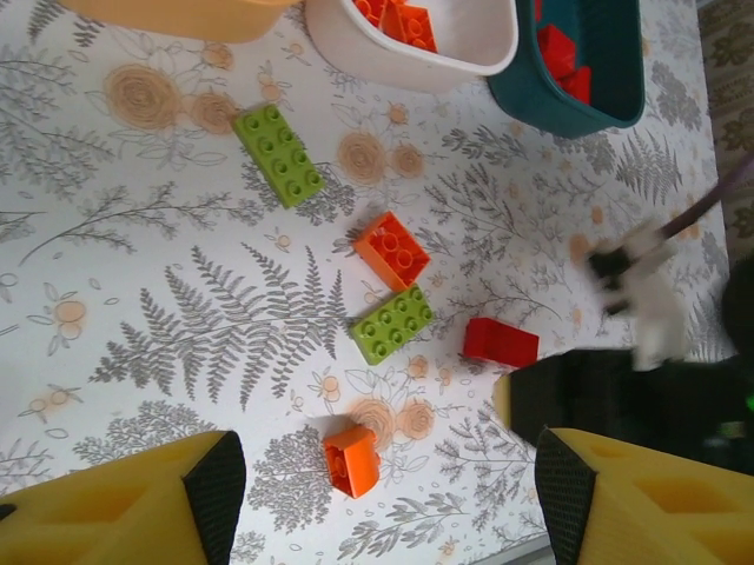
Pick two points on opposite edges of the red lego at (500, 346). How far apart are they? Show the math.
Physical size ≈ 3.0 cm
Opposite edges: (497, 362), (505, 325)
Size in pixels = √((505 - 497)² + (362 - 325)²) = 38 px
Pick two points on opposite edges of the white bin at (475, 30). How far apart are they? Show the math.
Physical size ≈ 15.4 cm
Opposite edges: (316, 46), (516, 46)
Size in pixels = 516 - 316 = 200 px
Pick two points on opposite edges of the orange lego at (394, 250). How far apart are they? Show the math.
Physical size ≈ 3.6 cm
Opposite edges: (374, 269), (412, 236)
Size in pixels = √((412 - 374)² + (269 - 236)²) = 50 px
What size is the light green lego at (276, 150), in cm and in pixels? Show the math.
Physical size ≈ 6.3 cm
Opposite edges: (251, 112), (307, 198)
Size in pixels = √((307 - 251)² + (198 - 112)²) = 103 px
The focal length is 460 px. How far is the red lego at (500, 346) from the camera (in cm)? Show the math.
Depth = focal length × physical size / size in pixels = 460 × 3.0 / 38 = 36.3 cm
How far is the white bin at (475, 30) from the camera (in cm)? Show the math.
Depth = focal length × physical size / size in pixels = 460 × 15.4 / 200 = 35.4 cm
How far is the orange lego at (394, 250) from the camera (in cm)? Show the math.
Depth = focal length × physical size / size in pixels = 460 × 3.6 / 50 = 33.1 cm
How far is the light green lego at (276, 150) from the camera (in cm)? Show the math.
Depth = focal length × physical size / size in pixels = 460 × 6.3 / 103 = 28.1 cm
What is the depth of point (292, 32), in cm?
32.4
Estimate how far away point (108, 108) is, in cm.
25.6
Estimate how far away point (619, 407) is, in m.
0.22
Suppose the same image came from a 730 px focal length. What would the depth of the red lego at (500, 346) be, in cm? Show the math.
Depth = focal length × physical size / size in pixels = 730 × 3.0 / 38 = 57.6 cm
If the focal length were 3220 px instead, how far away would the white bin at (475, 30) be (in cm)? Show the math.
Depth = focal length × physical size / size in pixels = 3220 × 15.4 / 200 = 247.9 cm
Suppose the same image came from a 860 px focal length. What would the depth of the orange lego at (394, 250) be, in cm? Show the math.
Depth = focal length × physical size / size in pixels = 860 × 3.6 / 50 = 61.9 cm
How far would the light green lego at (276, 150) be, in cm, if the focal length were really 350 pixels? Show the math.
Depth = focal length × physical size / size in pixels = 350 × 6.3 / 103 = 21.4 cm
